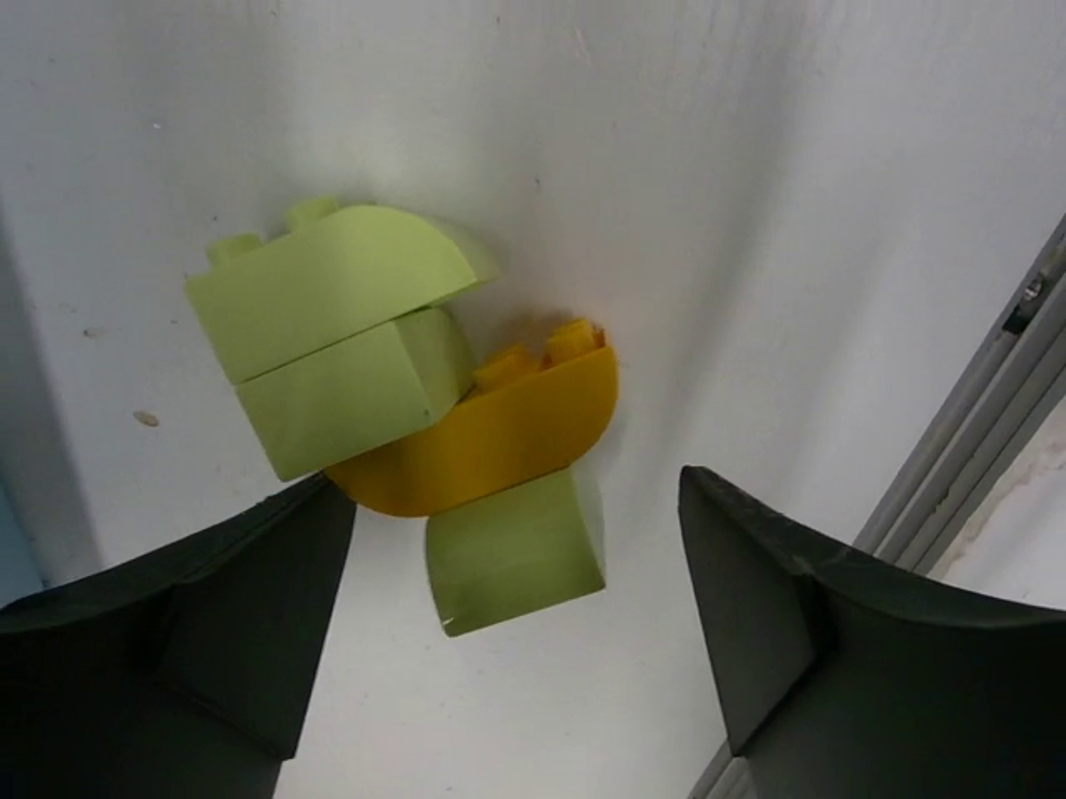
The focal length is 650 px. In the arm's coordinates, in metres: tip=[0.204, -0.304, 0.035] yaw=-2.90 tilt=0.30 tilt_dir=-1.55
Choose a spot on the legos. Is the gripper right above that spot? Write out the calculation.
Legos: at (483, 433)
Spot straight below the gripper: (512, 479)
Offset right in the image: about -0.005 m
Offset up in the image: about 0.023 m
Image right, in the arm's axes = (cos(yaw), sin(yaw)) = (cos(-2.90), sin(-2.90)) = (-0.971, -0.239)
Image up, in the arm's axes = (-sin(yaw), cos(yaw)) = (0.239, -0.971)
Move = offset right * image right + offset up * image up = -0.005 * (-0.971, -0.239) + 0.023 * (0.239, -0.971) = (0.010, -0.021) m
Target = tip + move = (0.204, -0.304) + (0.010, -0.021) = (0.214, -0.325) m
Length of the move = sqrt(0.010^2 + (-0.021)^2) = 0.023 m
Lined up (within 0.02 m)? 0.023 >= 0.02, so no
